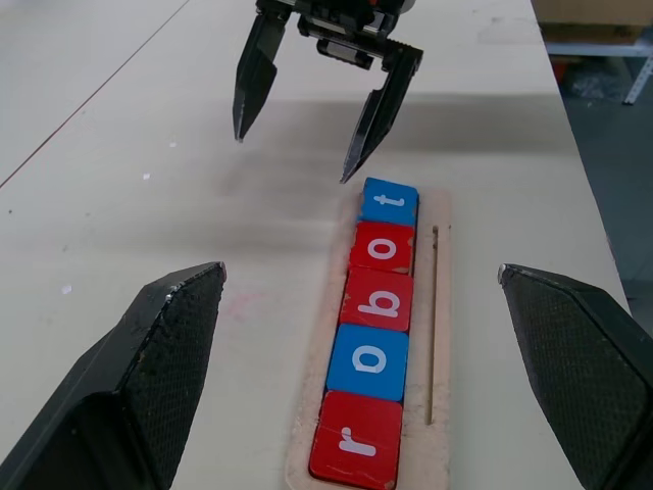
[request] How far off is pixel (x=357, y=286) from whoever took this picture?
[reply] ~190mm
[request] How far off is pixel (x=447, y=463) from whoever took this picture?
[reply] ~144mm
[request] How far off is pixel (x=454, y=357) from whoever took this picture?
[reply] ~174mm
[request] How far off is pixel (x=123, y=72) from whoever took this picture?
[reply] ~359mm
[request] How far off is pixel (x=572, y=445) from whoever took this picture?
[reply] ~73mm
